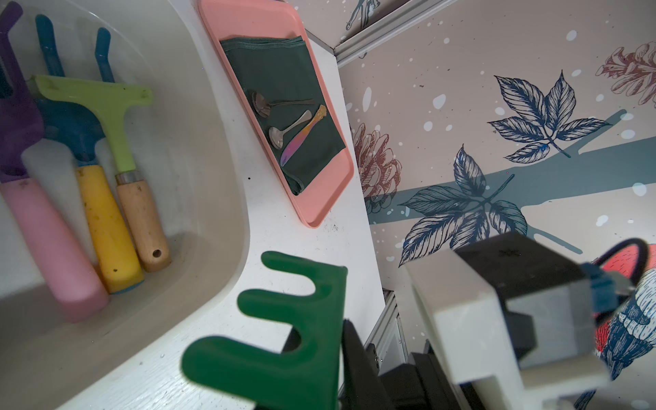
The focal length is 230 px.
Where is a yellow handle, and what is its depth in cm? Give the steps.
Pixel: (110, 235)
Edges: (88, 166), (126, 288)
Span in the image = sqrt((126 - 88)^2 + (288 - 166)^2) = 128 px
True span ≈ 9.9 cm
Depth = focal length * true span / span in the image = 230 * 9.9 / 128 = 17.8 cm
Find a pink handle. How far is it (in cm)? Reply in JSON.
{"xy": [71, 278], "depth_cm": 16.6}
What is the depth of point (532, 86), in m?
0.51
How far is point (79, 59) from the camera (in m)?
0.20
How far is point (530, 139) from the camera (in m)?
0.52
